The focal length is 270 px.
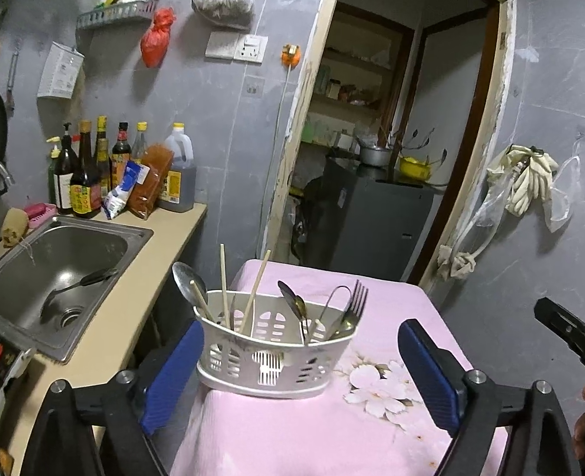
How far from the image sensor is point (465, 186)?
0.892m

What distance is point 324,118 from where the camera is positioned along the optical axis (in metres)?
1.976

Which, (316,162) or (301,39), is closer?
(301,39)

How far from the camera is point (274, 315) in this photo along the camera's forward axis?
33.5 cm

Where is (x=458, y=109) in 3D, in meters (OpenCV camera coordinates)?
(0.904, -0.721, 1.143)

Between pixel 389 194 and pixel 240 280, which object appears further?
pixel 389 194

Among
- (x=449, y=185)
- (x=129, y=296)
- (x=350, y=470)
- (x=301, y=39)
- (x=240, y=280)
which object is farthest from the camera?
(x=449, y=185)

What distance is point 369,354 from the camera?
0.416 m

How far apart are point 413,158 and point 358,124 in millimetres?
747

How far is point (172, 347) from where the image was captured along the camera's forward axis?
0.087 metres

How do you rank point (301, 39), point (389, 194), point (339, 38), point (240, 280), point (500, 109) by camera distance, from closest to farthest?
point (240, 280) < point (301, 39) < point (500, 109) < point (389, 194) < point (339, 38)

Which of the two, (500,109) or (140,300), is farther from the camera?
(500,109)

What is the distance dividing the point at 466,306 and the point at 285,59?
44.61 inches

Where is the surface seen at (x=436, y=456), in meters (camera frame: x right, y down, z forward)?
(0.198, 0.301, 0.235)

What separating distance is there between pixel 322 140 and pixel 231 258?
1407mm

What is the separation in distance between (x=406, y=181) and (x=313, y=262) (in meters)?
0.760

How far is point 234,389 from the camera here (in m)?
0.301

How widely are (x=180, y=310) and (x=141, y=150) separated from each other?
64.6 cm

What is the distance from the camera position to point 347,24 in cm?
159.5

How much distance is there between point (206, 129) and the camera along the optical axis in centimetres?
72.4

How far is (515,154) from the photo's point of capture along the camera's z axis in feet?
2.142

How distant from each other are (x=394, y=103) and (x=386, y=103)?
0.076 metres

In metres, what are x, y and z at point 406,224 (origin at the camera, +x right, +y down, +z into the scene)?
(0.616, -0.074, 1.354)
